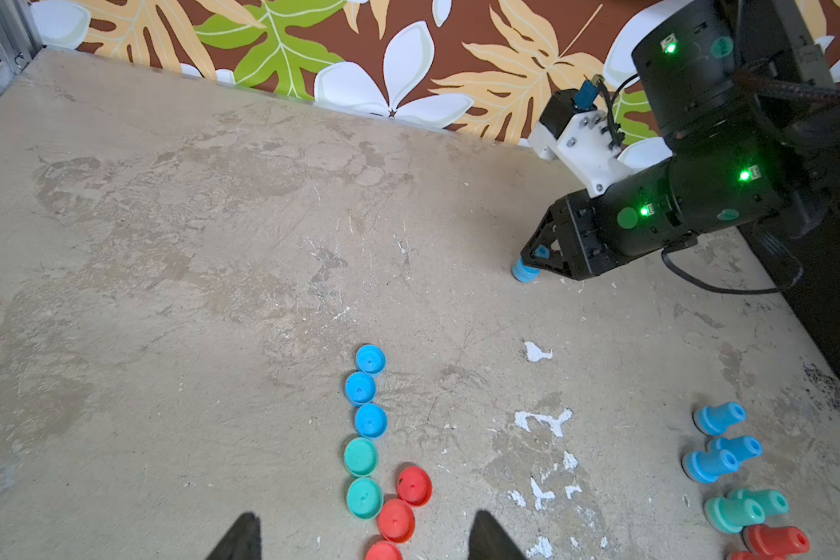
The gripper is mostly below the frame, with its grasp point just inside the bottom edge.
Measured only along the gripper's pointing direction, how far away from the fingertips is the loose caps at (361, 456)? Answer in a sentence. The forward distance from the fingertips along the approach axis to the loose caps at (361, 456) is 153 millimeters.
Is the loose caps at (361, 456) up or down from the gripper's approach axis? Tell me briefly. The gripper should go down.
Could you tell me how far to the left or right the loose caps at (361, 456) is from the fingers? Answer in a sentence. The off-center distance of the loose caps at (361, 456) from the gripper centerline is 6 millimeters to the left.
